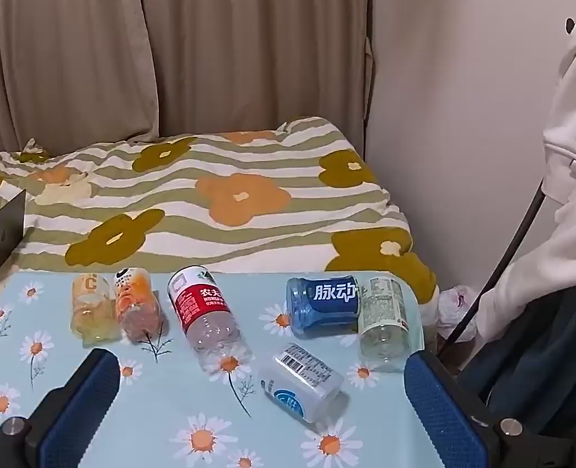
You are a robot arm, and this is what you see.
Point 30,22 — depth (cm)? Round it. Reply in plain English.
102 cm.
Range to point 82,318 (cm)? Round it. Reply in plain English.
36 cm or so.
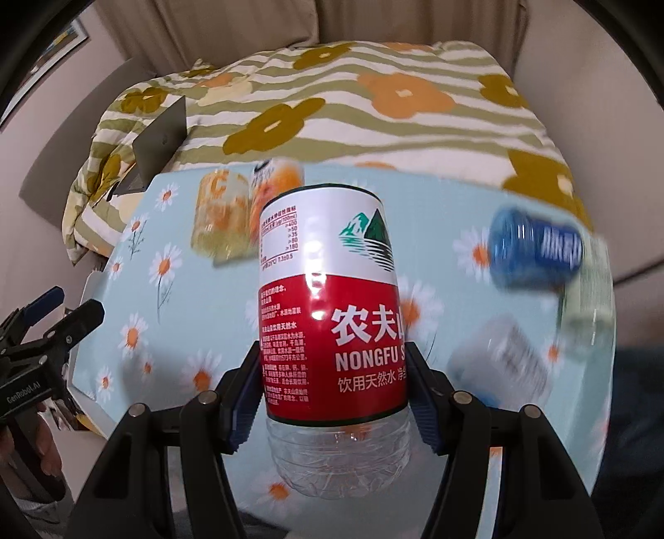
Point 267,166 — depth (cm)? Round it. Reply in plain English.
22 cm.
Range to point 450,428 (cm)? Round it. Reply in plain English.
6 cm or so.
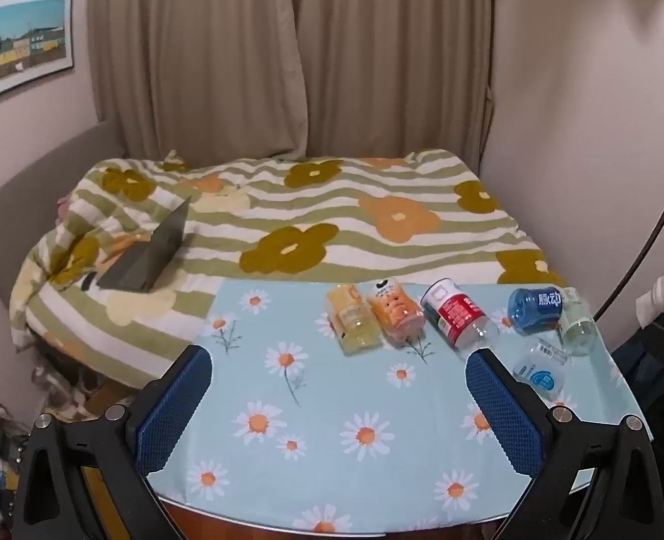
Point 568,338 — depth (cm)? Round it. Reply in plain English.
37 cm.
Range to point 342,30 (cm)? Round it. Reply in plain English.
112 cm or so.
